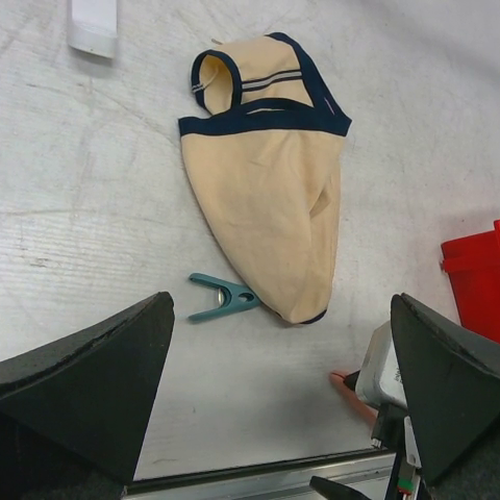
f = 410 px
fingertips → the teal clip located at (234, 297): 16.3 cm
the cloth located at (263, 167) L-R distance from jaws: Left 2.3 cm
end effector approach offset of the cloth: 16.9 cm
